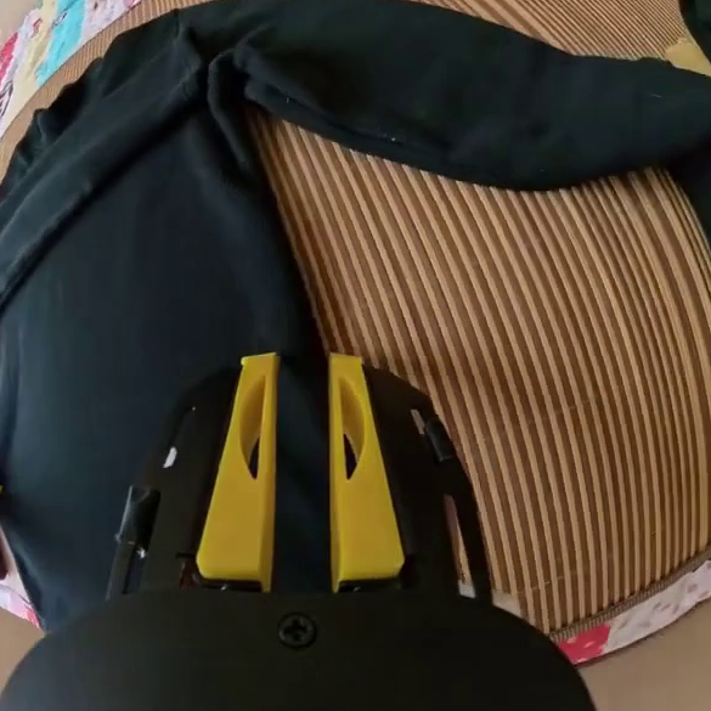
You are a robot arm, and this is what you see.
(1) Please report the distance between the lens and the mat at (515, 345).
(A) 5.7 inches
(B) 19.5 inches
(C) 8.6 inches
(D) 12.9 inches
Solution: A
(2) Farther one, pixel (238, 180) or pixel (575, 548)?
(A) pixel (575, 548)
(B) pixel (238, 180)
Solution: B
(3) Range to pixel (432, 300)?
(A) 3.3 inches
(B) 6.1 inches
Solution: B
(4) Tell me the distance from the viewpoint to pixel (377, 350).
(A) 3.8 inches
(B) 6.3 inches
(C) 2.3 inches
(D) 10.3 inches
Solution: B
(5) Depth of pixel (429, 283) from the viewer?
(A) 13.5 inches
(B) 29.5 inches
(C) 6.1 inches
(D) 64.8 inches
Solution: C
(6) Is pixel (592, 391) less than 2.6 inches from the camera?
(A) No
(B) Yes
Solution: A
